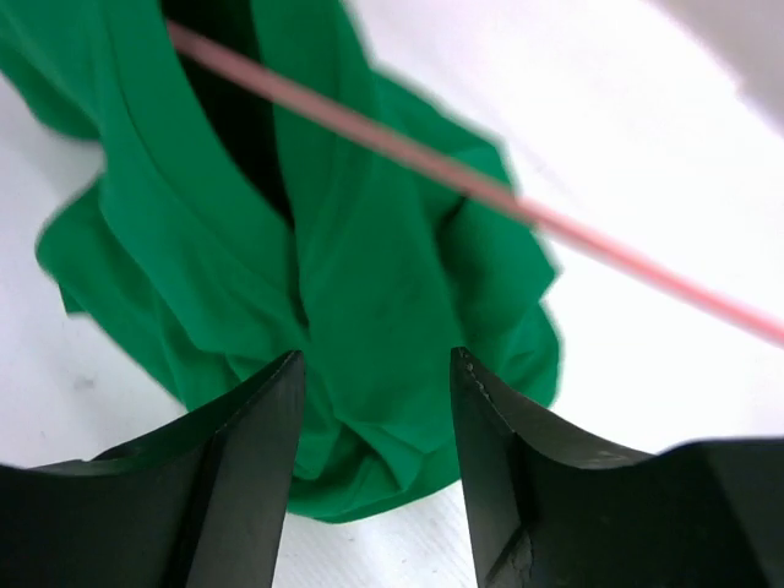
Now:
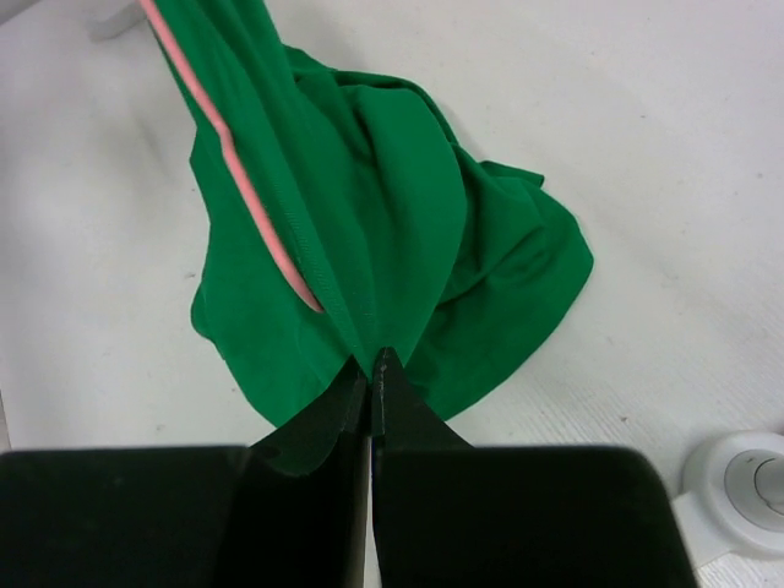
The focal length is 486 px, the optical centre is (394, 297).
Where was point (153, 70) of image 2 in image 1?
out of view
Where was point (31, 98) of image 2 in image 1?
out of view
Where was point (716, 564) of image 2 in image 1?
out of view
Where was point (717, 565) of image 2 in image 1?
out of view
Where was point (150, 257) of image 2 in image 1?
[19, 366]
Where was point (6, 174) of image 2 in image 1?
out of view
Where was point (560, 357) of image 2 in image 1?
hidden
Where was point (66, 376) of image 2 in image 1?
out of view
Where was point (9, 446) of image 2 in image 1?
out of view
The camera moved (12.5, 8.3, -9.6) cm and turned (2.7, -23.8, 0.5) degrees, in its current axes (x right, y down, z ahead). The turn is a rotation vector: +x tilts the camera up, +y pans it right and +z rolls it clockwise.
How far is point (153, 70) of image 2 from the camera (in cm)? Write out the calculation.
Match in image 1: out of view, so can't triangulate
Depth ≈ 49.3 cm
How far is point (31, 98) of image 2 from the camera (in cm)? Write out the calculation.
Match in image 1: out of view, so can't triangulate
Depth ≈ 52.5 cm
